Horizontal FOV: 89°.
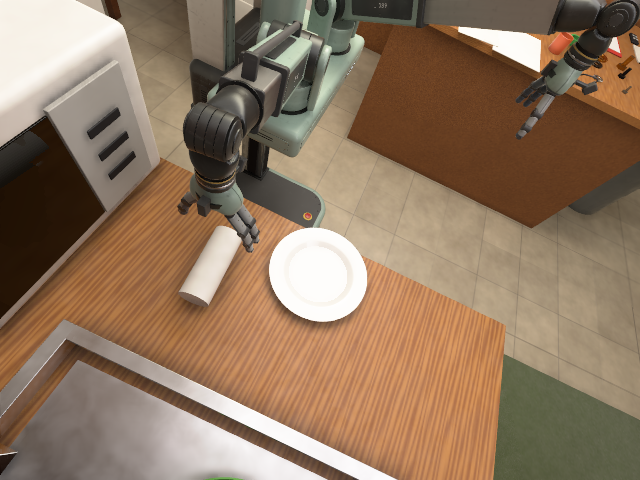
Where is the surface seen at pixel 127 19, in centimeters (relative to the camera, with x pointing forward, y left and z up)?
(251.3, 147.7, 169.2)

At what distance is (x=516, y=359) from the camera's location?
193.2 cm

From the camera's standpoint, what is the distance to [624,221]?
9.164 feet

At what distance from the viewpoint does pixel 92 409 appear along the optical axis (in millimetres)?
619

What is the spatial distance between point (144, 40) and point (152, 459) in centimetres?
283.0

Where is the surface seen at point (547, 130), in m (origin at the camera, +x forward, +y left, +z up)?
(1.884, -1.309, 0.630)

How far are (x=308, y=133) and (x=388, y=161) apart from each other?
165.1 centimetres

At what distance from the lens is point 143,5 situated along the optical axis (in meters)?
2.63

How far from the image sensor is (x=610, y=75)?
1.80 meters

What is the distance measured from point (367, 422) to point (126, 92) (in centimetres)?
84.5

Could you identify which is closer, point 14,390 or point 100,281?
point 14,390

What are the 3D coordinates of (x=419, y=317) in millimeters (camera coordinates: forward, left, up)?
(871, -265, -206)

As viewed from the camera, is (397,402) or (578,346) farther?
(578,346)

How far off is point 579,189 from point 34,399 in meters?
2.71

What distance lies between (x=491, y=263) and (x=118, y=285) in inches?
86.88

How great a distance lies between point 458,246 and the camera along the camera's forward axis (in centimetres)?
223.2

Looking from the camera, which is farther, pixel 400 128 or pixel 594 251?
pixel 594 251

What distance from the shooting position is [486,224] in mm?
2392

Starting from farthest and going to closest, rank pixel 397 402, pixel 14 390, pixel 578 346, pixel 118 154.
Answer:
pixel 578 346
pixel 397 402
pixel 118 154
pixel 14 390

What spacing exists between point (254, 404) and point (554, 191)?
2.35 metres

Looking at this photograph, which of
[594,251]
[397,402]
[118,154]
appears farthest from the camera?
[594,251]

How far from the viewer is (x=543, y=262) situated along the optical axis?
2.35m

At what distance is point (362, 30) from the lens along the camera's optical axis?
299.8 cm
